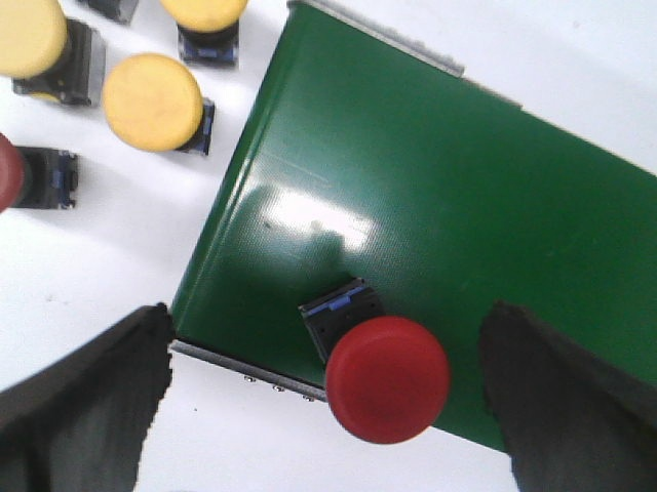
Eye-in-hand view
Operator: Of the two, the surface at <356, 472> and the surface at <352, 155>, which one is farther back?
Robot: surface at <356, 472>
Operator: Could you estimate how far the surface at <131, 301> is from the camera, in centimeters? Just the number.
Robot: 27.4
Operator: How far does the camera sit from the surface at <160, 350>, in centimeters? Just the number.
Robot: 10.8
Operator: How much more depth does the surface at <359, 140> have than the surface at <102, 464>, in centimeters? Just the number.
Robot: 13.8
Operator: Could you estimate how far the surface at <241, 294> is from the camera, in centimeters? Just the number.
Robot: 21.5
